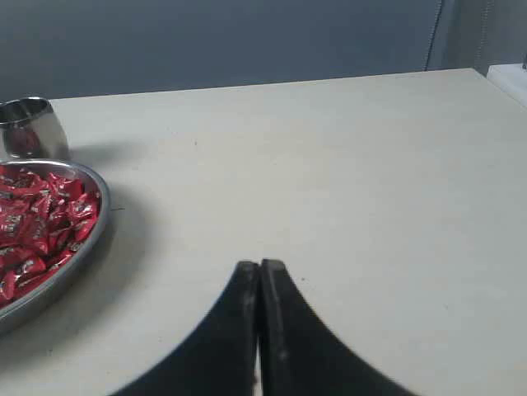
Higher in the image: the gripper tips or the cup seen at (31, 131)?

The cup seen at (31, 131)

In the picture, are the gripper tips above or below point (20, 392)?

Above

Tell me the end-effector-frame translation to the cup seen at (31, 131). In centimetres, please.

Left by 24.6 centimetres; down by 3.4 centimetres; forward by 33.6 centimetres

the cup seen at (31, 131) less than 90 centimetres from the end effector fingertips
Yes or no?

Yes

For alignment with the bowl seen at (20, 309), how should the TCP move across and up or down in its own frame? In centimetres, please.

Left by 16.8 centimetres; down by 11.5 centimetres

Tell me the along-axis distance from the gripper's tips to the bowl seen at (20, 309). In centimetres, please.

14.0 centimetres

